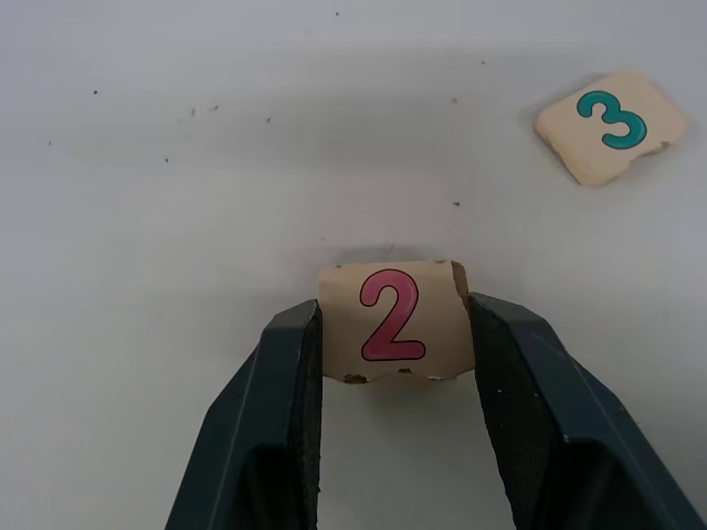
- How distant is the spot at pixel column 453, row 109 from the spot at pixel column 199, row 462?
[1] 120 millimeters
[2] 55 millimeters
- [1] 120 millimeters
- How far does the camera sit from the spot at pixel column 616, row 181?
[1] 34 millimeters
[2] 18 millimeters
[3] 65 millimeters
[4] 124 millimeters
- [4] 124 millimeters
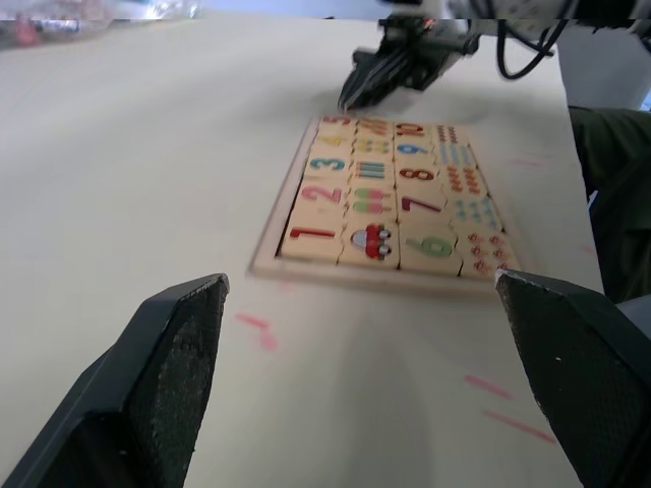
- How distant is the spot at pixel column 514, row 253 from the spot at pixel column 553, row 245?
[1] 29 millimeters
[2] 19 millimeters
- [1] 29 millimeters
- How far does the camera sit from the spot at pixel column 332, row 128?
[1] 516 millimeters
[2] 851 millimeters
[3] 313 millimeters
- [3] 313 millimeters
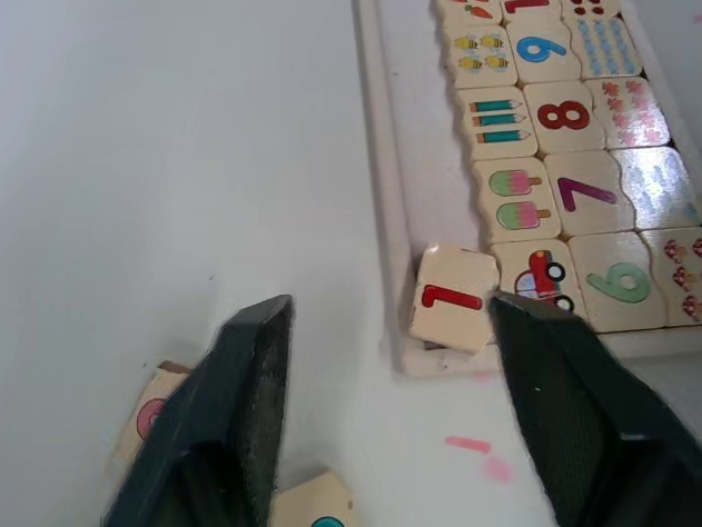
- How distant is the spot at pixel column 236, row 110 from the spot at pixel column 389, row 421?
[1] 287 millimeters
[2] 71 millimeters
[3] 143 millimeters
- [3] 143 millimeters
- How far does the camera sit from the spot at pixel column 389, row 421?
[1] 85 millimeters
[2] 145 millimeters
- [2] 145 millimeters
